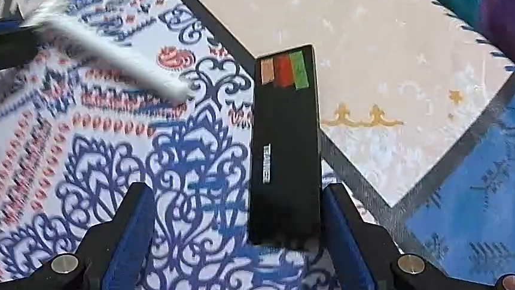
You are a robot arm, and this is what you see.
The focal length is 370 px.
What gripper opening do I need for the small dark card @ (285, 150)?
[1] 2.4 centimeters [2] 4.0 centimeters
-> 1
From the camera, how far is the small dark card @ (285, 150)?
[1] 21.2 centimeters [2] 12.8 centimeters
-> 2
